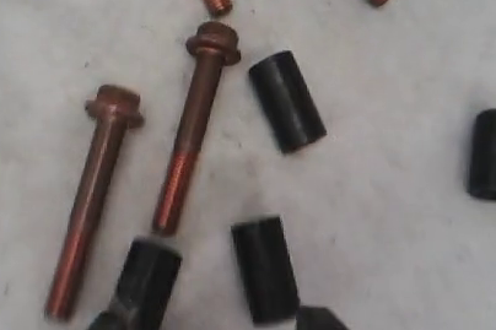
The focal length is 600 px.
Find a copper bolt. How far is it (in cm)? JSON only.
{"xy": [113, 108], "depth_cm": 18.5}
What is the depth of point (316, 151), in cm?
21.8
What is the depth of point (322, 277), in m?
0.214
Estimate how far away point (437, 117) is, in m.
0.235
